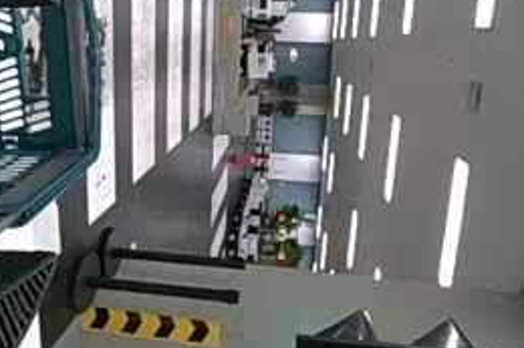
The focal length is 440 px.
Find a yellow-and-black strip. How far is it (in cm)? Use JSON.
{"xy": [138, 324], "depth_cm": 239.6}
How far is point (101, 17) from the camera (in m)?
2.480
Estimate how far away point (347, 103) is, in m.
10.368
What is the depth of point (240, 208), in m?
10.337
